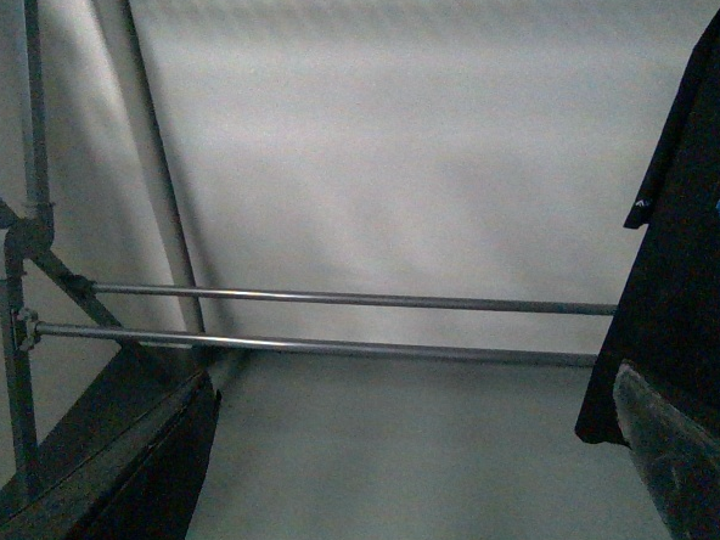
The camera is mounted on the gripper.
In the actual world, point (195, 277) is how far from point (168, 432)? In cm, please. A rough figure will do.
153 cm.
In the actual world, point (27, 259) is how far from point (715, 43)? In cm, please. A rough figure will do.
125 cm.
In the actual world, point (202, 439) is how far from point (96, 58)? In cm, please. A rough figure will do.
133 cm.
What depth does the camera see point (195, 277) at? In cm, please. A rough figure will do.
153 cm.
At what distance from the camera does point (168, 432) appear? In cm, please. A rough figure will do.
8 cm.
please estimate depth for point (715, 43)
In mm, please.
598 mm.
